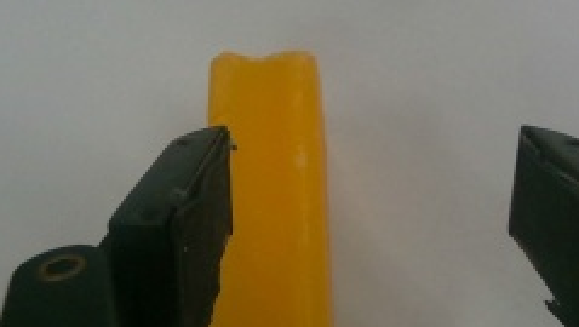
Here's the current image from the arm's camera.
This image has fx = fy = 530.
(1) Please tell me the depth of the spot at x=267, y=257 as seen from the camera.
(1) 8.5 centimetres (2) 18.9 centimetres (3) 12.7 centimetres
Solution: 3
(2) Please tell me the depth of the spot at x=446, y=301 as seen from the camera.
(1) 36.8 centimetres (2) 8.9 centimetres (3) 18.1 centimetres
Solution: 3
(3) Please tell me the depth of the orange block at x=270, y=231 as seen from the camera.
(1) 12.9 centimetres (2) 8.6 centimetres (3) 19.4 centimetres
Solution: 1
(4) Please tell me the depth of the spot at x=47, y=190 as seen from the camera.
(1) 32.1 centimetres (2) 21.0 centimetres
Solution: 2
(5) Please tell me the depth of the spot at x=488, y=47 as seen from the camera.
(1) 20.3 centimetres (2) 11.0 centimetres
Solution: 1
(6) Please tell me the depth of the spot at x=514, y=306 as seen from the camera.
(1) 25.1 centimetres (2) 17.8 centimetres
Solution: 2
